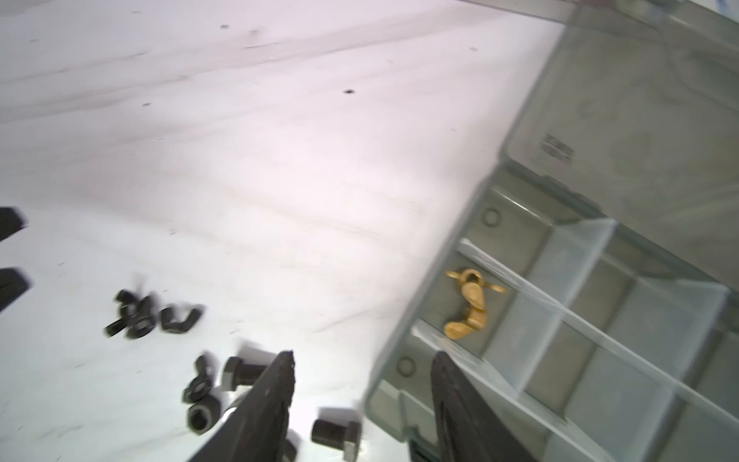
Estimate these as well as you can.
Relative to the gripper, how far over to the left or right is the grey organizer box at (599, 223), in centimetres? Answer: right 15.5 centimeters
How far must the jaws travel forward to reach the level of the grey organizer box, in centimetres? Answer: ~9.1 centimeters
